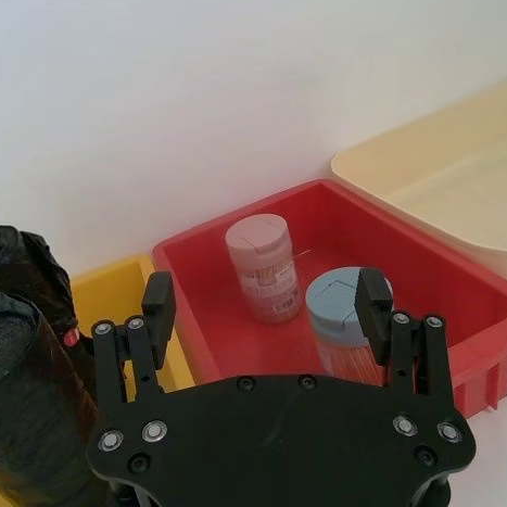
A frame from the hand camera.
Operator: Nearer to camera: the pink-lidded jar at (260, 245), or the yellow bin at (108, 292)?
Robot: Of the pink-lidded jar at (260, 245) and the yellow bin at (108, 292), the one in front from the camera's view is the pink-lidded jar.
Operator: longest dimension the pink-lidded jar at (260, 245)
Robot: The object referred to as the pink-lidded jar at (260, 245) is roughly 3.6 inches long.
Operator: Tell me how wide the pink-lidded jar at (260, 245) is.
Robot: The span of the pink-lidded jar at (260, 245) from edge to edge is 1.8 inches.
